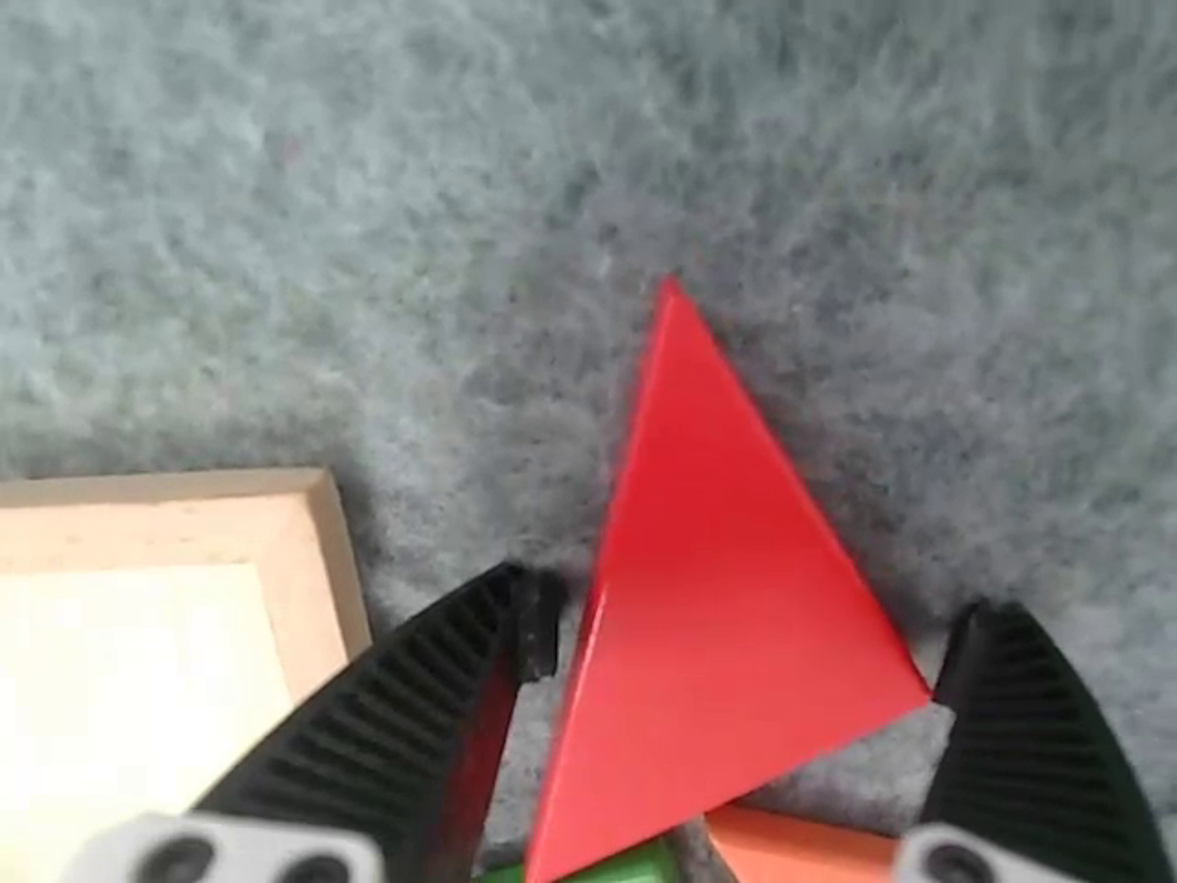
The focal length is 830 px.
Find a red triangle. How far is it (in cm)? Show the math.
Location: (738, 653)
Endpoints: (596, 580), (908, 654)
Apparent size = sqrt((908 - 596)^2 + (654 - 580)^2) = 321 px
Real size ≈ 4.2 cm
Depth = focal length * real size / apparent size = 830 * 4.2 / 321 = 10.9 cm
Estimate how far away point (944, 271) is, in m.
0.095
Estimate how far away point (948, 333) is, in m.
0.098
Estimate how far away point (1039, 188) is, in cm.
9.1
